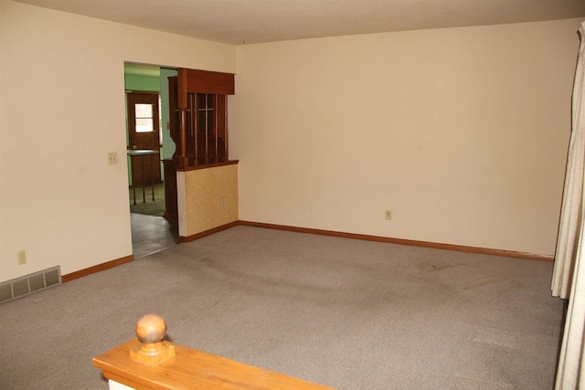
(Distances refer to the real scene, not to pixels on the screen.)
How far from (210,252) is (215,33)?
7.81 feet

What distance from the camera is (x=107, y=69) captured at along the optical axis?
4504 millimetres

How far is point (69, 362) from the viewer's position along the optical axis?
9.48ft

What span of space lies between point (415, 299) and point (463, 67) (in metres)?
2.53

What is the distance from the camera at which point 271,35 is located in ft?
17.4

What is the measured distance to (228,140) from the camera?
641 centimetres

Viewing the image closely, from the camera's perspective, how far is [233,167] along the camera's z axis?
20.8 feet

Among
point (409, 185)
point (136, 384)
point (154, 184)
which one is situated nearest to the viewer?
point (136, 384)

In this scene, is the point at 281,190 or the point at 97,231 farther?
the point at 281,190

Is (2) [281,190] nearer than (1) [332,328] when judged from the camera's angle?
No

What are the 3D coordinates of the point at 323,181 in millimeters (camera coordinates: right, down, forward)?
(377, -169, 5871)

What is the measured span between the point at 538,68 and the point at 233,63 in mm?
3536

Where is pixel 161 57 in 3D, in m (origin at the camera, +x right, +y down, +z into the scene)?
(-1.39, -1.47, 5.07)

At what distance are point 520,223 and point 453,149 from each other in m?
1.01

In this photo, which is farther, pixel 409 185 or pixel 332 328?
pixel 409 185

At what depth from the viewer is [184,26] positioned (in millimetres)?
4762

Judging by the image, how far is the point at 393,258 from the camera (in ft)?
16.3

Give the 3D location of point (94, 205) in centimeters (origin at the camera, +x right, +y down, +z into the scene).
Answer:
(-187, 9, 450)

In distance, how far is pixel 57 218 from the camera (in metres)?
4.17

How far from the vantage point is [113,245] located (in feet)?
15.5

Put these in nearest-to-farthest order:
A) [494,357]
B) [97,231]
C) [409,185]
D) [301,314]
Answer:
[494,357] → [301,314] → [97,231] → [409,185]

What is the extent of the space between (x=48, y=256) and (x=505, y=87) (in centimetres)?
459

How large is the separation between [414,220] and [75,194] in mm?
3535
